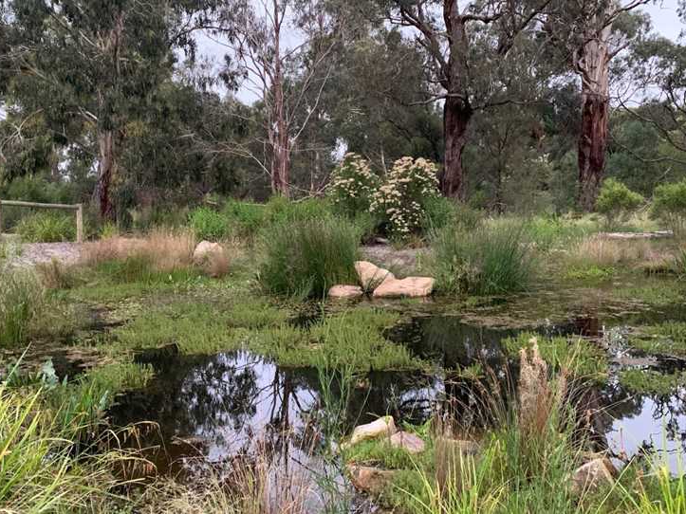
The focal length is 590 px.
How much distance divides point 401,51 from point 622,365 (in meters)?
14.8

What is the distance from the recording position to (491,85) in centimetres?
1621

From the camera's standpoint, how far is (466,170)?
28119 mm

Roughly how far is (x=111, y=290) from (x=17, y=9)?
11358 mm

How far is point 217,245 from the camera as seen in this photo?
9.74m

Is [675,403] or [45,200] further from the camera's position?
[45,200]

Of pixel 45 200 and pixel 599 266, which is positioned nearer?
pixel 599 266

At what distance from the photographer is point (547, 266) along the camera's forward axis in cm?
942

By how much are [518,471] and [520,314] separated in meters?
3.87

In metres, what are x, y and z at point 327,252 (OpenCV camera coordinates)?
(-0.19, -0.05, 7.23)

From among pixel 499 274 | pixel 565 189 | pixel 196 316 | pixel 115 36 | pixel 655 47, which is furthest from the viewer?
pixel 565 189

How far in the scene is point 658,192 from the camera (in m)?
14.7

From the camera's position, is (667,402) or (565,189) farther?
(565,189)

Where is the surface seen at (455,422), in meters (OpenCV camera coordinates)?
(0.57, 0.84, 3.03)

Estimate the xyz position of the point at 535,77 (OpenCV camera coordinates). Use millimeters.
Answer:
(5457, -5102, 16993)

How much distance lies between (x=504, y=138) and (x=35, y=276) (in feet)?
81.8

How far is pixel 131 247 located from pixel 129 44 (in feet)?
30.4

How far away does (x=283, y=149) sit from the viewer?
70.3 ft

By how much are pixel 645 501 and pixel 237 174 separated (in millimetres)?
19161

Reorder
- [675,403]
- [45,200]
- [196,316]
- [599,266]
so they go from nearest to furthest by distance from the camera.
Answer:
[675,403], [196,316], [599,266], [45,200]

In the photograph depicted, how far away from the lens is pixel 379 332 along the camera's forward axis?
5.26 meters

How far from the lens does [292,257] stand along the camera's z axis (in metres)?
7.14

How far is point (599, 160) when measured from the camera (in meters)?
19.1
